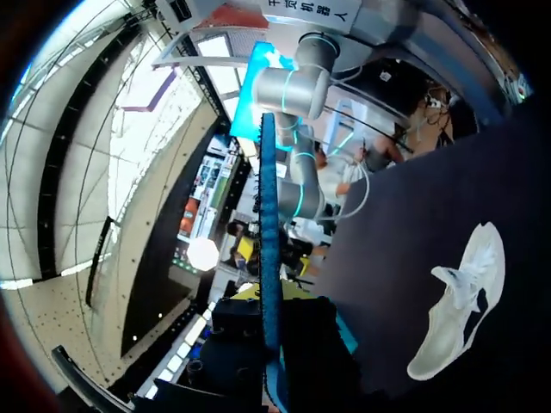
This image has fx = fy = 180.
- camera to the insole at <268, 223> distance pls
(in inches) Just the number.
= 2.8
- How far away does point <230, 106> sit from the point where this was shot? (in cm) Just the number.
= 396.0
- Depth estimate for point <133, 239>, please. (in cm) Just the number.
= 443.6
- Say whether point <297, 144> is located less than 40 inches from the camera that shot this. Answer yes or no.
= Yes
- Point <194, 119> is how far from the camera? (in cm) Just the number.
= 504.9
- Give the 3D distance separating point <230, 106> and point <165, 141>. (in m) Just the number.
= 2.256
